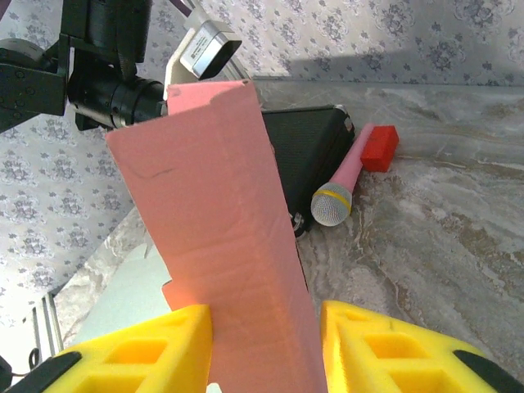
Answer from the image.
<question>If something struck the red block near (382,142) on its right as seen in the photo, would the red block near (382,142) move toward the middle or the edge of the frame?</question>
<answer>the middle</answer>
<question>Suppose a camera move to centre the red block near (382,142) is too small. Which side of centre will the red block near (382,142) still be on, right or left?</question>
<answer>right</answer>
